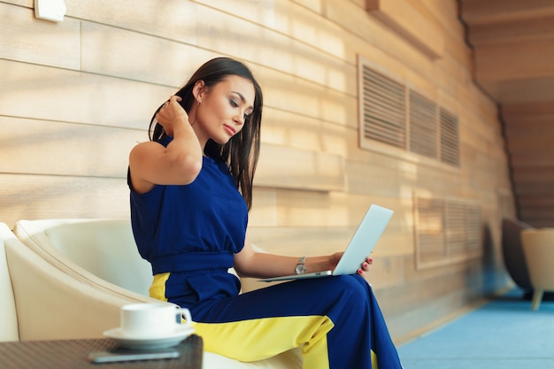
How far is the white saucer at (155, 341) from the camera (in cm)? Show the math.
Edge pixels: (103, 334), (193, 332)
Actual size ≈ 13.7 cm
Size in the image = √((193 - 103)² + (334 - 332)²) = 90 px
Focal length ≈ 730 px
Depth = focal length · actual size / size in the image = 730 · 13.7 / 90 = 111.1 cm
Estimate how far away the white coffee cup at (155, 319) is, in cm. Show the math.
Edge pixels: (121, 320), (191, 317)
Actual size ≈ 10.9 cm
Size in the image = √((191 - 121)² + (320 - 317)²) = 70 px
Depth = focal length · actual size / size in the image = 730 · 10.9 / 70 = 113.7 cm
